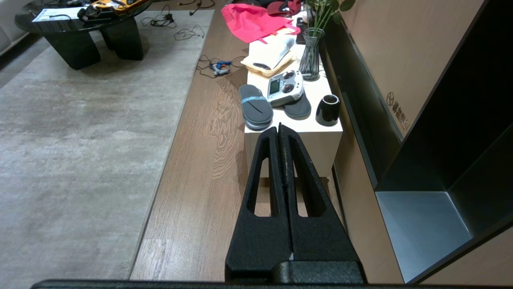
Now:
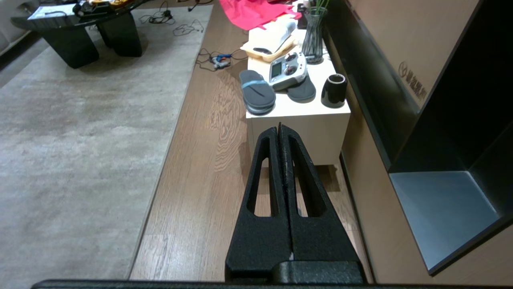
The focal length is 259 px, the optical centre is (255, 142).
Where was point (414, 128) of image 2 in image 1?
[399, 152]
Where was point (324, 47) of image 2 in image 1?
[320, 64]
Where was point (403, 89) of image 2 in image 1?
[390, 117]
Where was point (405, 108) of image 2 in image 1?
[392, 135]
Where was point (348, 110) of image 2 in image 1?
[340, 129]
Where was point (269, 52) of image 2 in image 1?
[268, 68]
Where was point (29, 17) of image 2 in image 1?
[33, 20]
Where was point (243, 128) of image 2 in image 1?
[241, 137]
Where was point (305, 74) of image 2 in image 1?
[302, 93]
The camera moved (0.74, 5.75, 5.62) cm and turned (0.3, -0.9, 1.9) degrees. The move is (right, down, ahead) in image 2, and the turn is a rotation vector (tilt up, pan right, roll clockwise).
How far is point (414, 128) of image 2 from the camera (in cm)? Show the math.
Same point in image 1: (399, 152)
Lens distortion: small
With the camera's turn undone = (399, 152) rotated by (-0.3, 0.9, -1.9) degrees = (405, 149)
Shift in y = 149 - 128 = 21 px
Pixels from centre = 149 - 142 = 7 px
Depth = (focal length * move down - pixels from centre * move ahead) / shift = (259 * 5.75 - 7 * 5.62) / 21 = (1489.25 - 39.34) / 21 = 1449.91 / 21 = 69.0 cm
